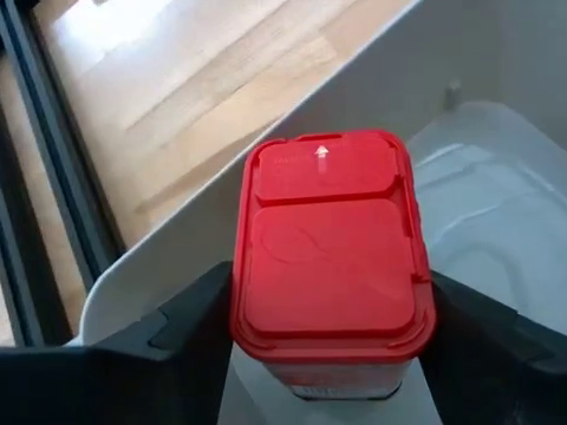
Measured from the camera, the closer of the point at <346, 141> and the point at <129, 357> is the point at <129, 357>.
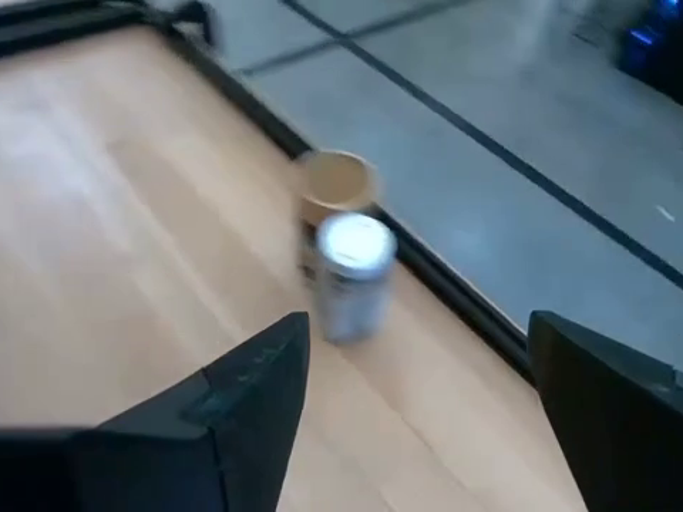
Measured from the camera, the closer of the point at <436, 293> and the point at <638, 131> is the point at <436, 293>.
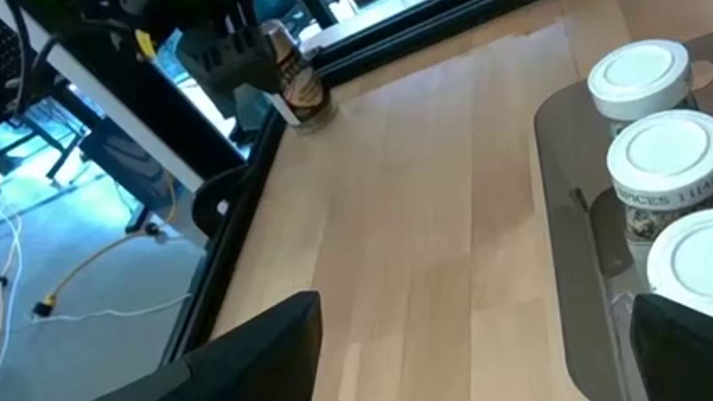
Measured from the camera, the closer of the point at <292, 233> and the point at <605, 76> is the point at <605, 76>.
